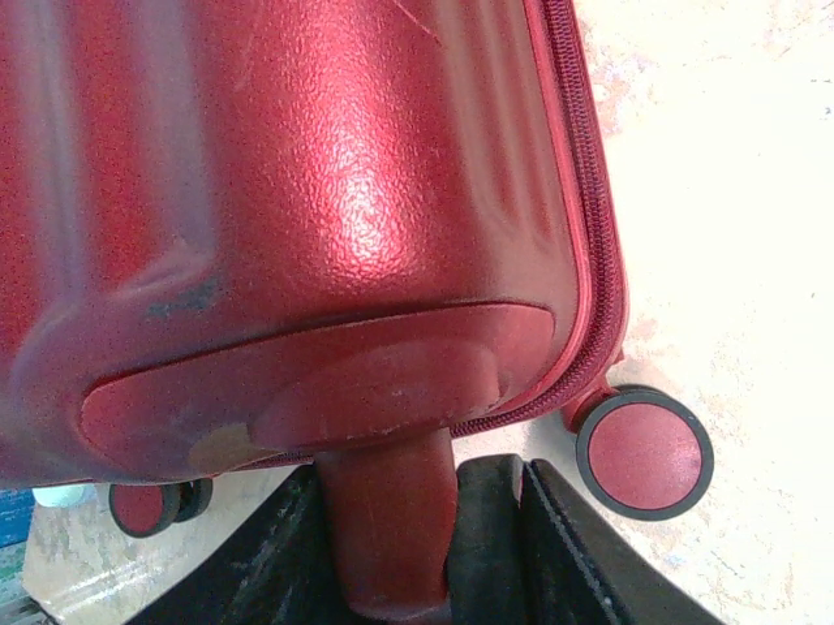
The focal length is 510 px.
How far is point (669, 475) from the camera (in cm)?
21.5
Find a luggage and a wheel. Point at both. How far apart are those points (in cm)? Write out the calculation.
Luggage: at (310, 228), depth ~ 5.6 cm
Wheel: at (644, 449), depth ~ 22.1 cm
Gap across the image ~ 13.0 cm
Depth gap = 22.1 - 5.6 = 16.5 cm
Total distance = sqrt(gap across the image**2 + depth gap**2) = sqrt(13.0**2 + 16.5**2) = 21.0 cm
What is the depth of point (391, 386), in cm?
6.0
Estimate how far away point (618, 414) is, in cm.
22.3
